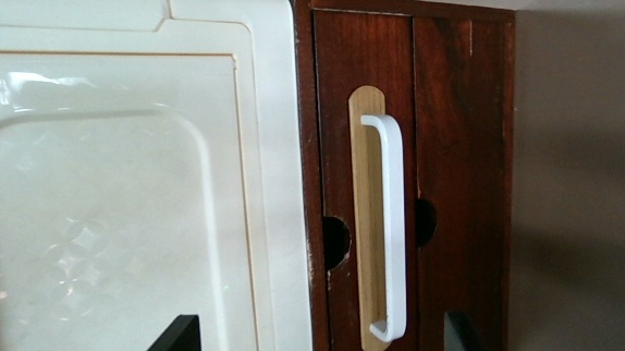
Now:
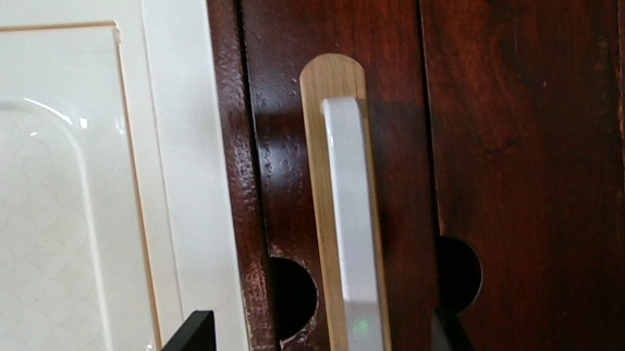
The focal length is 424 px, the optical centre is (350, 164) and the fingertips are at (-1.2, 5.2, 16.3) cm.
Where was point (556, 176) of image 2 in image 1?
[474, 162]
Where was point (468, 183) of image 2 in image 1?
[433, 166]
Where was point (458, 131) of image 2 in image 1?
[429, 135]
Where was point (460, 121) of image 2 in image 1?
[430, 129]
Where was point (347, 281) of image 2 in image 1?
[390, 230]
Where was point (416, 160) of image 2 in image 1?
[407, 153]
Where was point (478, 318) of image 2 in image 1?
[434, 247]
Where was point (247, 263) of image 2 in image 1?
[311, 220]
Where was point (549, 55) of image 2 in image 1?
[474, 92]
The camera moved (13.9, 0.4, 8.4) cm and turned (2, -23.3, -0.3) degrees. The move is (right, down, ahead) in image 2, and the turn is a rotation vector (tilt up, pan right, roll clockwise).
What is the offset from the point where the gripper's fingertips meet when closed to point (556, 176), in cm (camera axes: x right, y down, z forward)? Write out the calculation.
Same point in image 1: (474, 162)
Lens distortion: small
Corrected for the turn = (474, 162) rotated by (-2, 23.3, 0.3) degrees = (701, 180)
Shift in x = 701 - 556 = 145 px
Pixels from centre = 701 - 350 = 351 px
Depth = (focal length × move right - pixels from centre × move ahead) / shift = (424 × 13.9 - 351 × 8.4) / 145 = (5893.6 - 2948.4) / 145 = 2945.2 / 145 = 20.3 cm
Right of the camera = (x - centre x) × depth / focal length = (556 - 350) × 20.3 / 424 = 9.9 cm
Down from the camera = (y - centre y) × depth / focal length = (176 - 164) × 20.3 / 424 = 0.6 cm
Offset = (right, down, depth) - fingertips = (9.9, 0.6, 20.3) - (-1.2, 5.2, 16.3) = (11.1, -4.6, 4.0) cm
Between the fingers? no
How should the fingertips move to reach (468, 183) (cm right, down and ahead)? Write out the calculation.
Same point in image 1: (433, 166)
Lens distortion: small
Corrected for the turn = (433, 166) rotated by (-2, 23.3, 0.3) degrees = (640, 184)
Shift in x = 640 - 468 = 172 px
Pixels from centre = 640 - 350 = 290 px
Depth = (focal length × move right - pixels from centre × move ahead) / shift = (424 × 13.9 - 290 × 8.4) / 172 = (5893.6 - 2436) / 172 = 3457.6 / 172 = 20.1 cm
Right of the camera = (x - centre x) × depth / focal length = (468 - 350) × 20.1 / 424 = 5.6 cm
Down from the camera = (y - centre y) × depth / focal length = (183 - 164) × 20.1 / 424 = 0.9 cm
Offset = (right, down, depth) - fingertips = (5.6, 0.9, 20.1) - (-1.2, 5.2, 16.3) = (6.8, -4.3, 3.8) cm
Between the fingers? no
